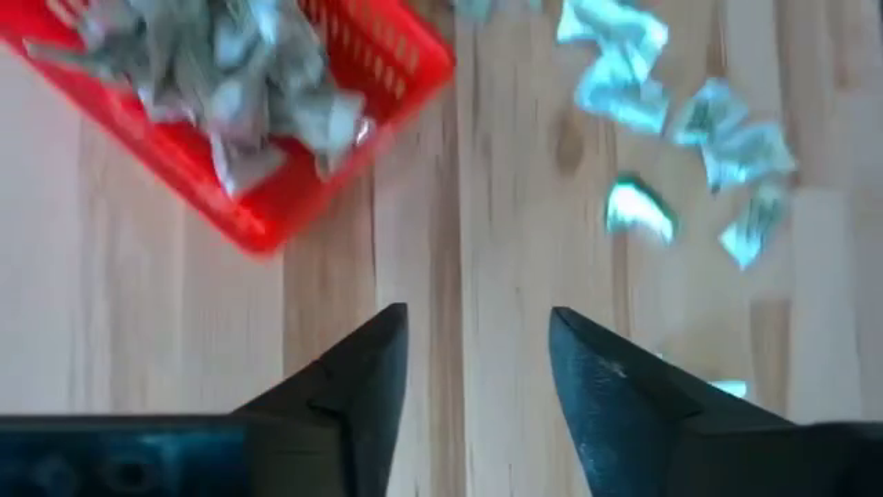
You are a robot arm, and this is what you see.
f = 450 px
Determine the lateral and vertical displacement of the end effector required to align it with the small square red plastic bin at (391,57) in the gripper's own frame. Left 3.5 centimetres, up 7.0 centimetres
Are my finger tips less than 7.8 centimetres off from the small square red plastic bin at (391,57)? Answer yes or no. No
